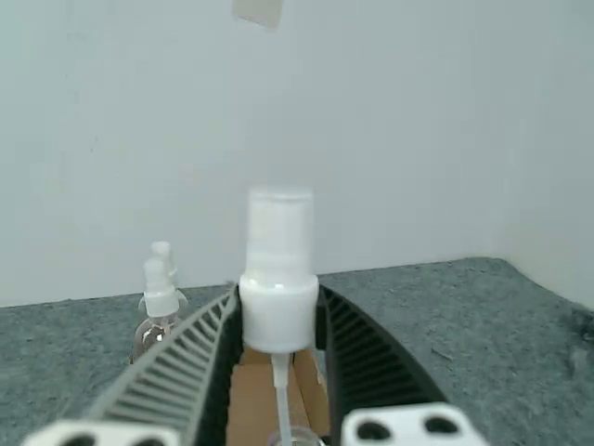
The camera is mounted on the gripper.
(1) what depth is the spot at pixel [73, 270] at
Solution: 57.0 centimetres
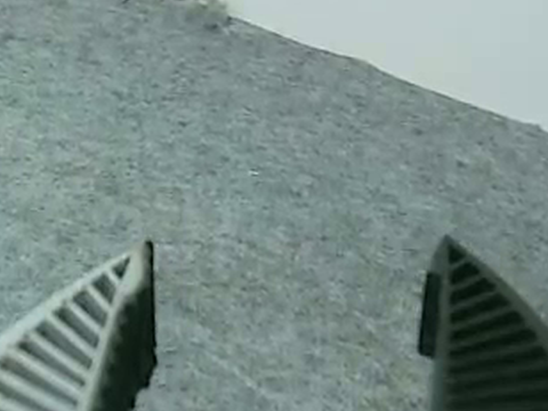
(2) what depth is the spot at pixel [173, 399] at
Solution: 28.1 centimetres
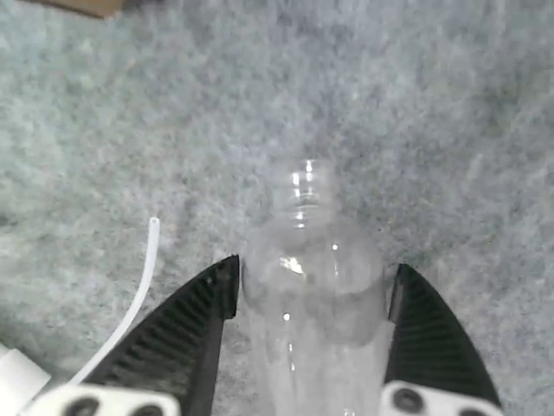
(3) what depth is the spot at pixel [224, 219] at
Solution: 13.6 centimetres
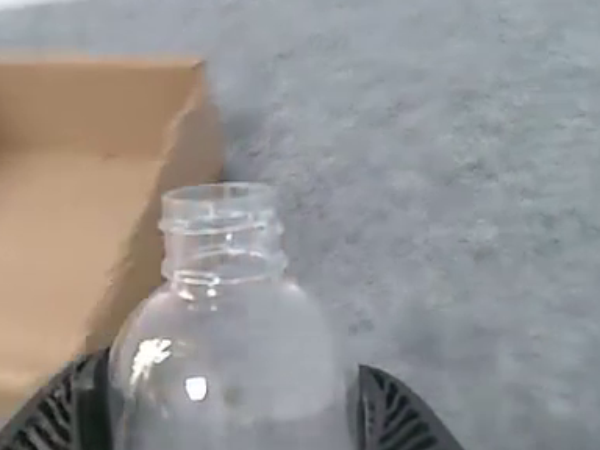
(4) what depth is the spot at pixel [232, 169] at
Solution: 31.2 centimetres
